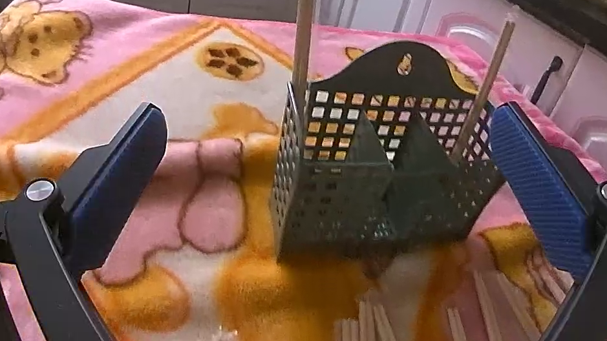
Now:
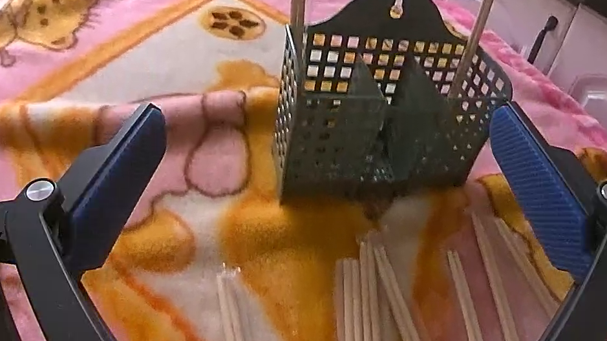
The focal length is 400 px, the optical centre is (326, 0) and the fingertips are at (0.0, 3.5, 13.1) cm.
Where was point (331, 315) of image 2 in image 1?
out of view
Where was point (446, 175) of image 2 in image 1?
[448, 232]
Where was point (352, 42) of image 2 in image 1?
[357, 98]
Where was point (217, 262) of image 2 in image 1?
[213, 322]
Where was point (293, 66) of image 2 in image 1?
[294, 126]
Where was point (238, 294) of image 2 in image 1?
out of view
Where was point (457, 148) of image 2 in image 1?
[461, 206]
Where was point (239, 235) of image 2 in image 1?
[235, 295]
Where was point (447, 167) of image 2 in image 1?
[449, 224]
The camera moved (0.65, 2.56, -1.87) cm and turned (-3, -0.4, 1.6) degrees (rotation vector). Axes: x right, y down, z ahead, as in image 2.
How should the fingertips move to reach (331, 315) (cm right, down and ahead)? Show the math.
Same point in image 1: out of view, so can't triangulate
Estimated depth ≈ 19.8 cm
Right of the camera ≈ 0.3 cm
Down from the camera ≈ 20.4 cm
Offset = (right, down, depth) - fingertips = (0.3, 20.4, 19.8) - (0.0, 3.5, 13.1) = (0.3, 16.9, 6.7) cm
Between the fingers? no
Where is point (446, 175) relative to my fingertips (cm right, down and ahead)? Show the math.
Same point in image 1: (448, 232)
Lens distortion: too large to triangulate
Estimated depth ≈ 31.8 cm
Right of the camera ≈ 10.6 cm
Down from the camera ≈ 15.6 cm
Offset = (right, down, depth) - fingertips = (10.6, 15.6, 31.8) - (0.0, 3.5, 13.1) = (10.6, 12.1, 18.7) cm
Between the fingers? no
